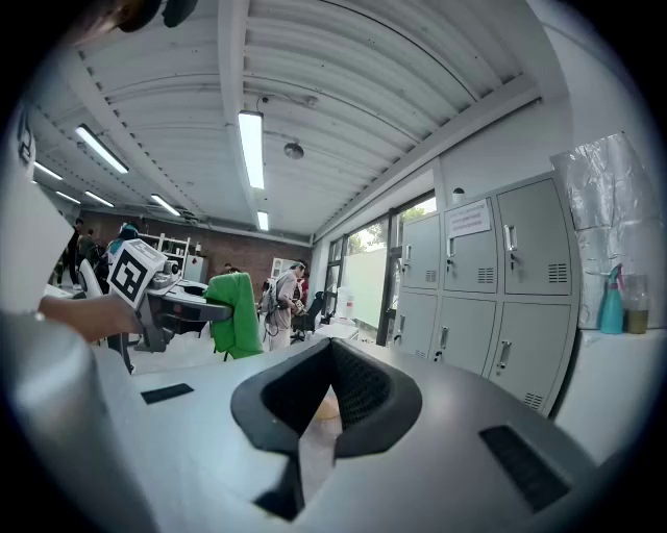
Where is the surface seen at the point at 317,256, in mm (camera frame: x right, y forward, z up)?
(-459, 4629, 236)

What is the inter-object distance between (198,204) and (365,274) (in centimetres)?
452.1

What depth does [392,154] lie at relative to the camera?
1566 millimetres

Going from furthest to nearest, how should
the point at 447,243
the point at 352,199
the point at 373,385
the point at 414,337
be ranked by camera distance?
the point at 352,199
the point at 414,337
the point at 447,243
the point at 373,385

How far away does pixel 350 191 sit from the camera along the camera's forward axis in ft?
8.147

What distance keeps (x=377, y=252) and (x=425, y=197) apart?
1147 mm

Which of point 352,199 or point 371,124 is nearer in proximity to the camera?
point 371,124

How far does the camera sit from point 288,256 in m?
4.838

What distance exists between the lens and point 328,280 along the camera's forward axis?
4390 mm

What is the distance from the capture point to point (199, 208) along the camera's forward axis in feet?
11.526

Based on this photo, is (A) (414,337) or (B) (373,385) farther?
(A) (414,337)

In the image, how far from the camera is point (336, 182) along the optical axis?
230.0 cm

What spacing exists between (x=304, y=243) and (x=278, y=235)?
844mm

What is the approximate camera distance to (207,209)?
3.580 m

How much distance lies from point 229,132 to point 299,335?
134.93 inches

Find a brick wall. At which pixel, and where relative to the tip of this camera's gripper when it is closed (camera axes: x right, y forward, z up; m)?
(214, 253), offset (-3.642, 4.067, 0.394)

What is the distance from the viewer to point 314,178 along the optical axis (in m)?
2.251

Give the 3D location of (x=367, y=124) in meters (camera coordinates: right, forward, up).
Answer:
(0.340, 1.230, 1.385)
